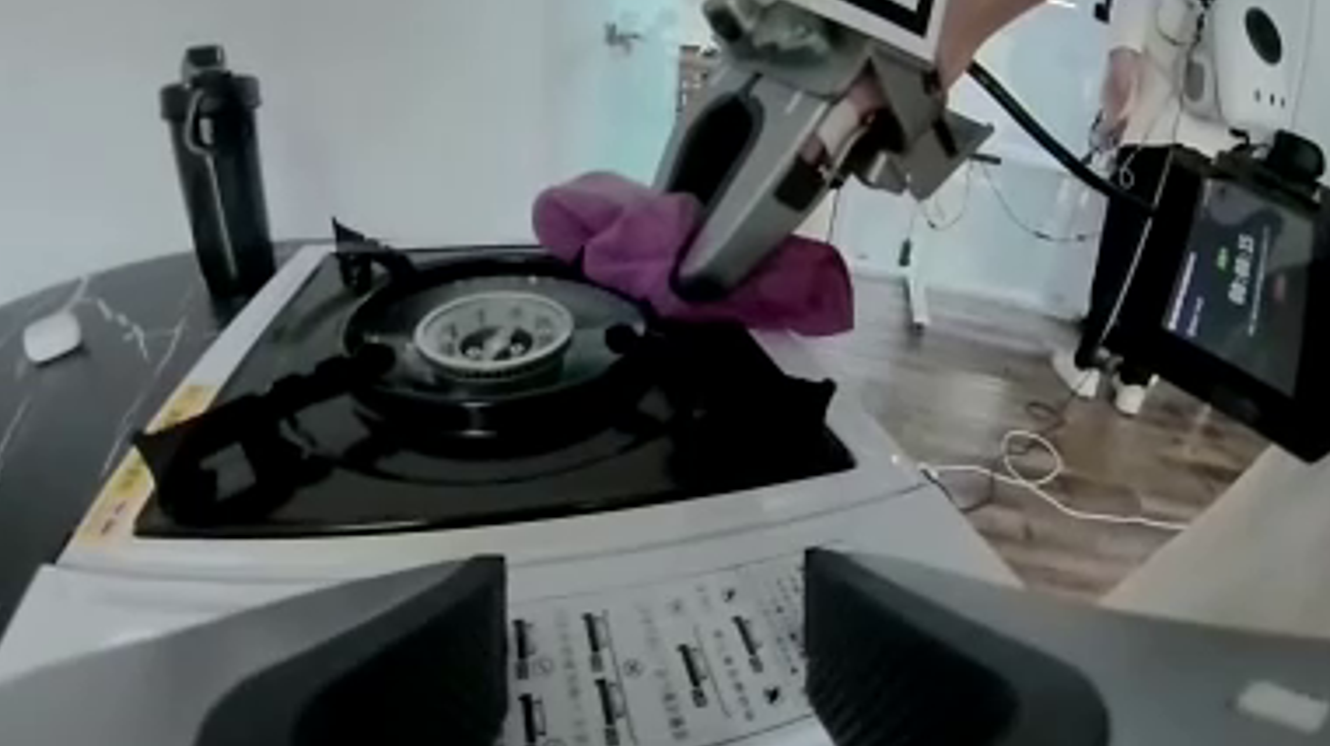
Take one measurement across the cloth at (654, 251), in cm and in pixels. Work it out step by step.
Actual span: about 16.5 cm
Endpoints: (535, 211), (853, 318)
Span in pixels = sqrt((853 - 535)^2 + (318 - 211)^2) = 336 px
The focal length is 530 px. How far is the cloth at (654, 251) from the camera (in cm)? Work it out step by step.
Distance from the camera = focal length * actual span / span in pixels = 530 * 16.5 / 336 = 26.0 cm
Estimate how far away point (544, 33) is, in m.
1.55
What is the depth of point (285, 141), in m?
0.91
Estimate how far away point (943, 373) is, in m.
1.88
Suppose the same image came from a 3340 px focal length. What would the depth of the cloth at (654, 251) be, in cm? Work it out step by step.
Distance from the camera = focal length * actual span / span in pixels = 3340 * 16.5 / 336 = 164.0 cm
